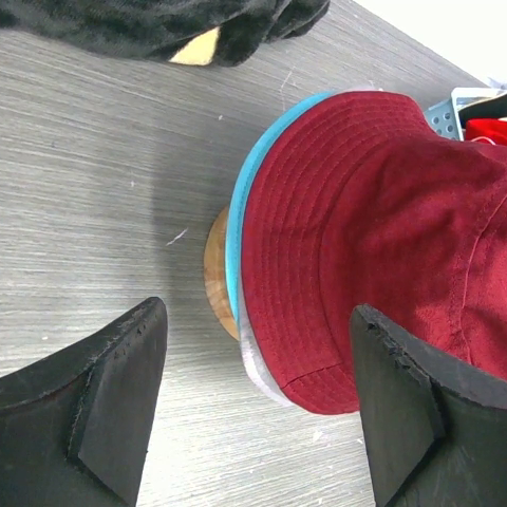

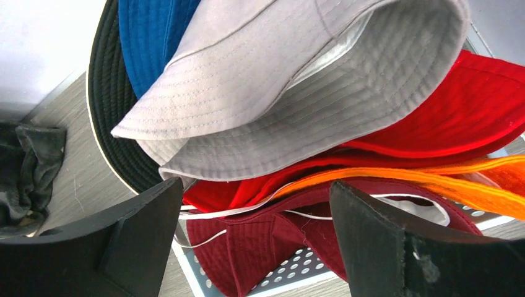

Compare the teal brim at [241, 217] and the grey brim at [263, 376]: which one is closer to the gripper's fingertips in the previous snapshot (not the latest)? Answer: the teal brim
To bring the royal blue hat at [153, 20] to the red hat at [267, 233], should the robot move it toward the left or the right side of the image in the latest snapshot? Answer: right
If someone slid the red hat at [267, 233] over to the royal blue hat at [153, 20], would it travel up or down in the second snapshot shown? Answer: up
